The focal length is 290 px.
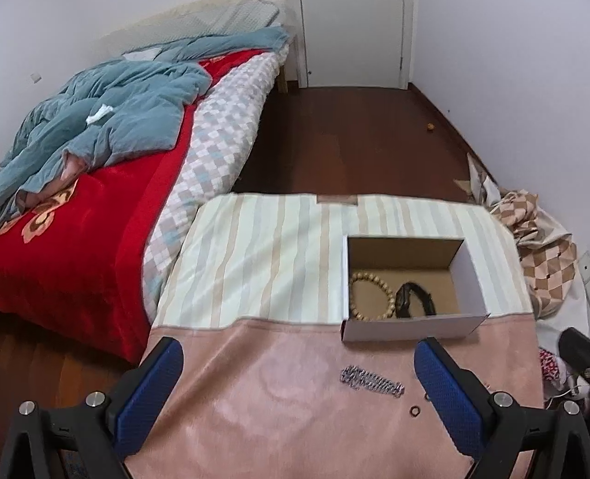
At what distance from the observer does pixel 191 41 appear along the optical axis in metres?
1.620

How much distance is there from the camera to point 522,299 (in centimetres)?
34.0

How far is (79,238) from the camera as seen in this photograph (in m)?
0.426

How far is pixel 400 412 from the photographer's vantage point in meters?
0.270

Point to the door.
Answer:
[352, 12]

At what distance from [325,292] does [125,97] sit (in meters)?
0.914

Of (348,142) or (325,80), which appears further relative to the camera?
(325,80)

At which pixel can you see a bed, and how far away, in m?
(63, 238), 0.435 m

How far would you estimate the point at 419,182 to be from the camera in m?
1.246

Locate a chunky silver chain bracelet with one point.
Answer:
(371, 381)

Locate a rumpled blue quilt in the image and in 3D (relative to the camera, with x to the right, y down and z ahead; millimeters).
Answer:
(109, 118), at (-528, -355, 632)

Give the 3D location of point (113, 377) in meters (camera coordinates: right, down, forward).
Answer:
(-0.614, 0.452, 0.724)

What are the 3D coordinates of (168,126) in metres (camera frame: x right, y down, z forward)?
(-0.317, -0.290, 0.626)

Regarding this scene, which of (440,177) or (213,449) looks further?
(440,177)

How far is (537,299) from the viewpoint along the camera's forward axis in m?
0.535

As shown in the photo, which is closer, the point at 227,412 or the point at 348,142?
the point at 227,412

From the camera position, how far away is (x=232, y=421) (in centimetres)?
27.8

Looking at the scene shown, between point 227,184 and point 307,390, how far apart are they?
47.1 centimetres

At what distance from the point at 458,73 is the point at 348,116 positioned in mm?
786

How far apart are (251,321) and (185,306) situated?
11.1cm

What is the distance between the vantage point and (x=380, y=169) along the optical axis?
4.345ft
